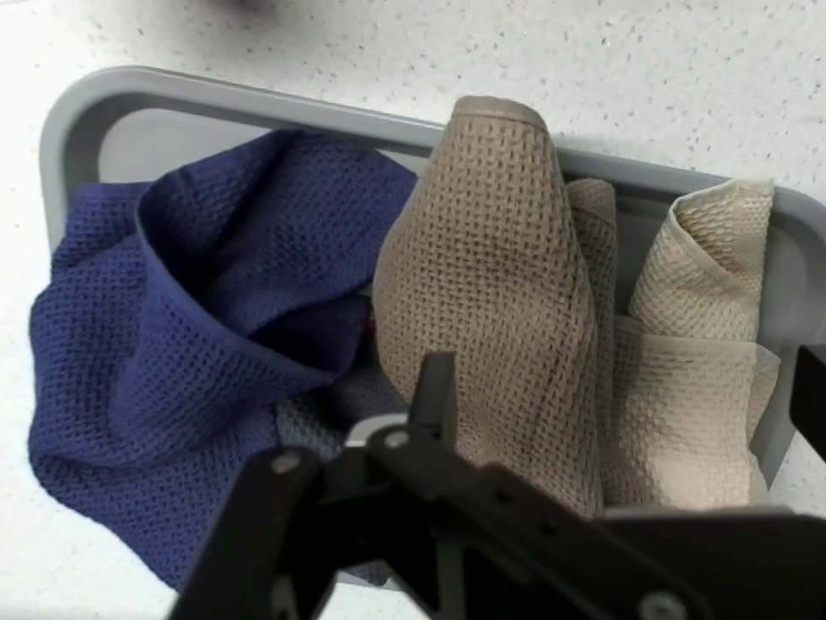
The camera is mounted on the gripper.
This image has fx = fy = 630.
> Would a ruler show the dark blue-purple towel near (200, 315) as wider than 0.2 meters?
No
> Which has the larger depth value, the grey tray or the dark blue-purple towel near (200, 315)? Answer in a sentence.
That's the grey tray.
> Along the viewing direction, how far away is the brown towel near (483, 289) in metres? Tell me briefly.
Close to 0.257 meters.
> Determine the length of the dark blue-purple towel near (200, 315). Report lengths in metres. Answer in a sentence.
I'd guess 0.206 meters.
